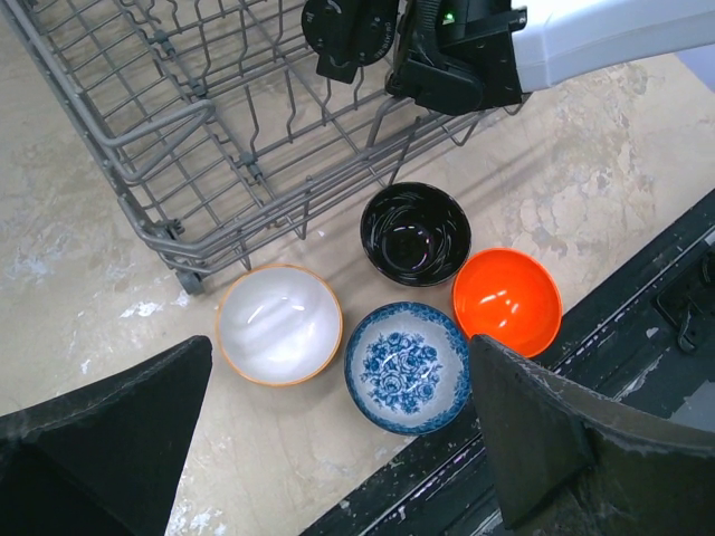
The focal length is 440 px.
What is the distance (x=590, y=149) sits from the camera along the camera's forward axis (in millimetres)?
575

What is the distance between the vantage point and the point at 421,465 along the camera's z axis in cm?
42.2

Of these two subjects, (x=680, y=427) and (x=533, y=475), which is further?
(x=533, y=475)

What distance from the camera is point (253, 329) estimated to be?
42.0 centimetres

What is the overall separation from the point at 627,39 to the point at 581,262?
325mm

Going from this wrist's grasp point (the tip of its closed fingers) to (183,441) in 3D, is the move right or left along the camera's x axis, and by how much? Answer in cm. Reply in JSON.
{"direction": "left", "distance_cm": 4.4}

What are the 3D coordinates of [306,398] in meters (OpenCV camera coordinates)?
(-0.055, 0.123, 0.424)

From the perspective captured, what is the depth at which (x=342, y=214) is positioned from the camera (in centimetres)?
48.9

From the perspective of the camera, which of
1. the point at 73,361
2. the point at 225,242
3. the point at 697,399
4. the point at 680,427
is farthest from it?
the point at 697,399

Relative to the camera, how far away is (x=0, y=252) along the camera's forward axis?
1.390ft

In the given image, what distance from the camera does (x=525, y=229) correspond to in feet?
1.708

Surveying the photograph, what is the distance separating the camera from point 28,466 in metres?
0.066

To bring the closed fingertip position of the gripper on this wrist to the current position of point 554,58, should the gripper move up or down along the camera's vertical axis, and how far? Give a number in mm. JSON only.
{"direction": "up", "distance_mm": 149}

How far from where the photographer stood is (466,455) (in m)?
0.430

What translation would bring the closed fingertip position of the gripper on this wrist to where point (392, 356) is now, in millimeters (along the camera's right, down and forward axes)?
(38, 61, 290)

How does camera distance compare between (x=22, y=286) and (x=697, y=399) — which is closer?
(x=22, y=286)

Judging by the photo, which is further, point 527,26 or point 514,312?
point 514,312

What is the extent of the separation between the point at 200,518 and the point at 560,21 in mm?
458

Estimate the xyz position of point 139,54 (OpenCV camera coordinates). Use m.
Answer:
(-0.260, -0.253, 0.499)

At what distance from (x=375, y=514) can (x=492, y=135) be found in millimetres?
456

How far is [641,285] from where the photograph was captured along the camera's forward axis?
520 millimetres

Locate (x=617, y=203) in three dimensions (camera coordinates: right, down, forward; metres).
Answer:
(0.327, -0.087, 0.553)

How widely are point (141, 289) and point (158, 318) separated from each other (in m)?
0.035

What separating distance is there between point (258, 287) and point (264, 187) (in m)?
0.129

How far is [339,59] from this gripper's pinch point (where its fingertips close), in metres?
0.206

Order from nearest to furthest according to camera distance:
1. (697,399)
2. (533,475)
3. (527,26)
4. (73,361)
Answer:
1. (533,475)
2. (527,26)
3. (73,361)
4. (697,399)

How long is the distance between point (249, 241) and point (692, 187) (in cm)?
58.4
